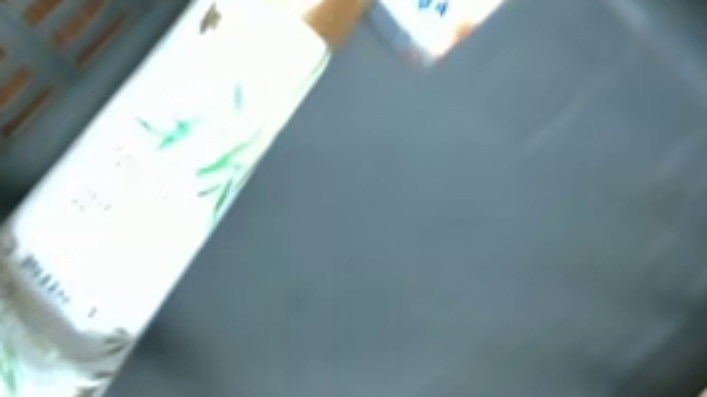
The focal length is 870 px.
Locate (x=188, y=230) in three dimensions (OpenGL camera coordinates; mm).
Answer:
(-57, -11, -290)

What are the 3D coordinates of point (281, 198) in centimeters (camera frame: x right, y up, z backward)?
(-2.8, 0.0, -32.2)

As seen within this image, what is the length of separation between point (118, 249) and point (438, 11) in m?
0.139

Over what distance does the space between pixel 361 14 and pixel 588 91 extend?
3.49 inches

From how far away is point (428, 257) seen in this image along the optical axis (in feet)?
1.066

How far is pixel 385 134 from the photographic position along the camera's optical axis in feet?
1.067

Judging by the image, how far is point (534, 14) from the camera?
1.086 feet

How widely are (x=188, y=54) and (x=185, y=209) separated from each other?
51 mm

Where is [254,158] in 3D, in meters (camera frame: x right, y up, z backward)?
(-0.034, 0.014, -0.294)

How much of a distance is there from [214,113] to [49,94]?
0.063 metres

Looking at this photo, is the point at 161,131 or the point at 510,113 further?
the point at 510,113

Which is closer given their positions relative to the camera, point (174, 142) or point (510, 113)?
point (174, 142)

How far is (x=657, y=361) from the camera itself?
1.064 ft

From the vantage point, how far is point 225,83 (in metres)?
0.280

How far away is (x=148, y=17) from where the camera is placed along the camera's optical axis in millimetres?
311

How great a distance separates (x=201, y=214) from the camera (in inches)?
11.43

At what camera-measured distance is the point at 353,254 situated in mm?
323

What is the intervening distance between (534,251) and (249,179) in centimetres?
10.8

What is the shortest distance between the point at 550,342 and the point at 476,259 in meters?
0.040

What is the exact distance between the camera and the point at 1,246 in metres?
0.287

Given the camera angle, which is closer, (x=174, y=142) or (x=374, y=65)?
(x=174, y=142)
